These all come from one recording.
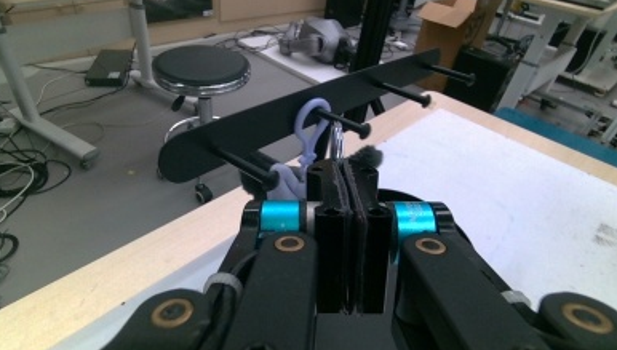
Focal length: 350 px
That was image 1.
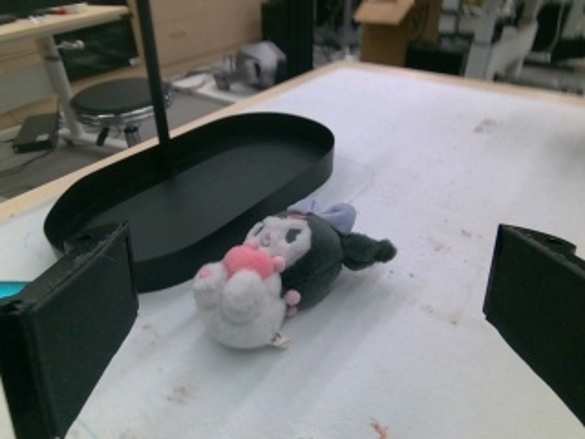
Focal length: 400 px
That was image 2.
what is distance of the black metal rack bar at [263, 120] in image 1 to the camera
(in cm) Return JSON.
{"answer_cm": 17.6}
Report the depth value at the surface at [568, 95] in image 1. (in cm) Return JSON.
{"answer_cm": 245.3}
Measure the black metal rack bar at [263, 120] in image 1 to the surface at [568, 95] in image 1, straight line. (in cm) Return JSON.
{"answer_cm": 299.2}
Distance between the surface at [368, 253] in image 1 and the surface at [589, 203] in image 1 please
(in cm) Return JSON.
{"answer_cm": 53.6}
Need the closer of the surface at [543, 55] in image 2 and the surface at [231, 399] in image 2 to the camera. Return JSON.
{"answer": "surface at [231, 399] in image 2"}
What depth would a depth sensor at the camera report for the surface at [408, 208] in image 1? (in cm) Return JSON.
{"answer_cm": 8.8}
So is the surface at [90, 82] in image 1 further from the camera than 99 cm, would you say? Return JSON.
{"answer": true}
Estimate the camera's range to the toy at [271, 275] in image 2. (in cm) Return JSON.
{"answer_cm": 22.6}
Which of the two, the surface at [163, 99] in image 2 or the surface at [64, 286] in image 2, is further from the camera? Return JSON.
{"answer": "surface at [163, 99] in image 2"}
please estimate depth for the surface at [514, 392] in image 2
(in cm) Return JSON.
{"answer_cm": 21.7}
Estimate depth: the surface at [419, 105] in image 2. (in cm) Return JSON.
{"answer_cm": 57.2}
